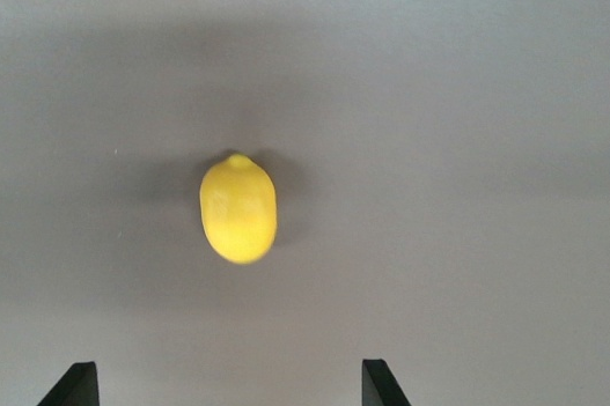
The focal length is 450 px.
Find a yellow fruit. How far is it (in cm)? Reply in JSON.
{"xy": [237, 191], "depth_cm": 34.0}
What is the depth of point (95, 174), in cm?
40.1
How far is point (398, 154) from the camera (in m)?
0.371
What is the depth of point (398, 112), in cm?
35.7
